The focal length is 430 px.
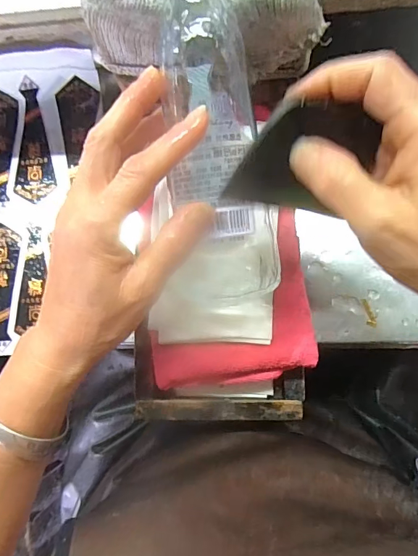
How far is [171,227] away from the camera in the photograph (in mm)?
225

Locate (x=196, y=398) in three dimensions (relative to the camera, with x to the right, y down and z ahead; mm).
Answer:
(-9, 88, 299)

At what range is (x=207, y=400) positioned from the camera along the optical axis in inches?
11.65

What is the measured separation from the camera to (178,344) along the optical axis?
0.948 feet

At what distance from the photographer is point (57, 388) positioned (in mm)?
233

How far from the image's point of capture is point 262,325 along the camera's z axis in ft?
0.943

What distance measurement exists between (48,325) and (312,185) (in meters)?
0.156

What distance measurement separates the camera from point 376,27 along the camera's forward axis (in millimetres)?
390

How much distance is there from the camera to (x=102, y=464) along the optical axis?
0.396m

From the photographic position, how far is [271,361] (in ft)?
0.910

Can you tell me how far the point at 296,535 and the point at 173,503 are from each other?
0.218 ft

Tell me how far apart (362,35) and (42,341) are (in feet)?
1.222

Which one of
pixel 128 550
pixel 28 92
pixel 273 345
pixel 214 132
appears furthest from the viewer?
pixel 28 92

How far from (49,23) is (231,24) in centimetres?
13.5

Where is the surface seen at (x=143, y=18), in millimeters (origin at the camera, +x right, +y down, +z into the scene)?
(-36, -140, 248)

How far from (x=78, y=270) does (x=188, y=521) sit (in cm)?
14.0

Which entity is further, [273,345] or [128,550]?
[273,345]

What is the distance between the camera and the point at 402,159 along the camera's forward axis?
197mm

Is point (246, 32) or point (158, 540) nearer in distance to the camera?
point (158, 540)

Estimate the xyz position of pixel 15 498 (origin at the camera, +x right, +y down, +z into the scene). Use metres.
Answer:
(-0.123, 0.141, 0.254)

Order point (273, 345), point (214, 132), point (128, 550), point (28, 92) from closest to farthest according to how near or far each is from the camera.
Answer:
point (128, 550), point (214, 132), point (273, 345), point (28, 92)

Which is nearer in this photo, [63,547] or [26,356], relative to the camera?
[63,547]

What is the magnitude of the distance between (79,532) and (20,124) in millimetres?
349
